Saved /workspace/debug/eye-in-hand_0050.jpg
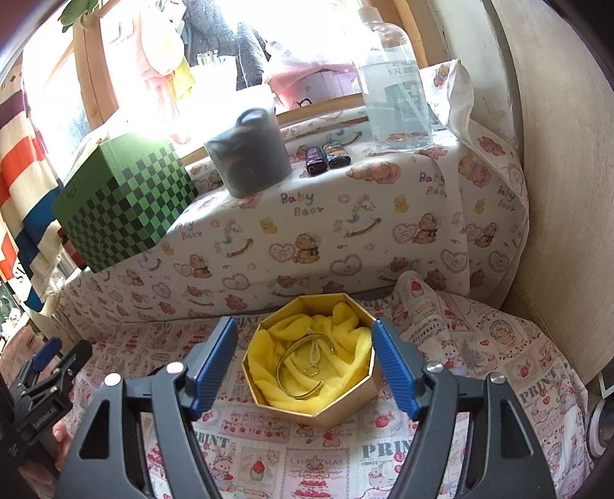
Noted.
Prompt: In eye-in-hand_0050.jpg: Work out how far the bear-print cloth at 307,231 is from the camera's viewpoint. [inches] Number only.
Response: 9.1

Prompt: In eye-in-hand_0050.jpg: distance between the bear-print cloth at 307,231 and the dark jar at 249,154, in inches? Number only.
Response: 3.8

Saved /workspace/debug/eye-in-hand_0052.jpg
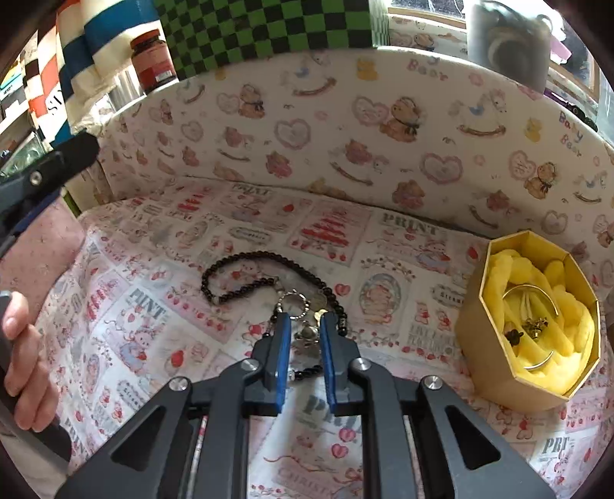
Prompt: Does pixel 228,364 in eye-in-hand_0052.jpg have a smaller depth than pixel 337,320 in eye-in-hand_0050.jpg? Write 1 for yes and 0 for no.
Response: 1

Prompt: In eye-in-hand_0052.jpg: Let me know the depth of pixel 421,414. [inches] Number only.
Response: 2.2

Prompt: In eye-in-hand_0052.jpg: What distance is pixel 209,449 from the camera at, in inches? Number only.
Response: 1.5

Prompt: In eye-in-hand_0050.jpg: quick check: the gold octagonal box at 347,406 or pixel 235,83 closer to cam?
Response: gold octagonal box at 347,406

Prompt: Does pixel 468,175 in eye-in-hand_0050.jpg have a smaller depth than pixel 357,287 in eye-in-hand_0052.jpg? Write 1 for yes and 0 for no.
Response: 0

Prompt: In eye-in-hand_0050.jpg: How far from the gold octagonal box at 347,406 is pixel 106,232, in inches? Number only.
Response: 12.1

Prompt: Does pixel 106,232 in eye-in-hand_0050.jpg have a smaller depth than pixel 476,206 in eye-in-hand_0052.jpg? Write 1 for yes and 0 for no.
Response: 0

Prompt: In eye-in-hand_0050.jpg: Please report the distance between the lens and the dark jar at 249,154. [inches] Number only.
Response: 8.1

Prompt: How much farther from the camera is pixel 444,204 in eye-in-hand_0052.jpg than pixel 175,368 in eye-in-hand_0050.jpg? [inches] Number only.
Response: 4.3

